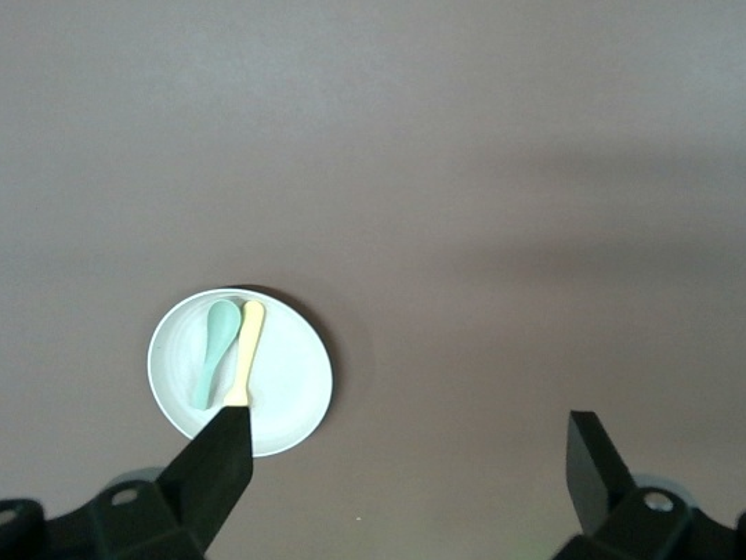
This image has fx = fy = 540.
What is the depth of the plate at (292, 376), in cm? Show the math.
Physical size ≈ 20.0 cm
Opposite edges: (150, 344), (331, 394)
Size in the image = √((331 - 150)² + (394 - 344)²) = 188 px
Distance from the camera = focal length × physical size / size in the image = 540 × 20.0 / 188 = 57.4 cm
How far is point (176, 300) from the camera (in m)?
0.58
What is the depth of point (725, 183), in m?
0.54
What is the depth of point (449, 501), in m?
0.63
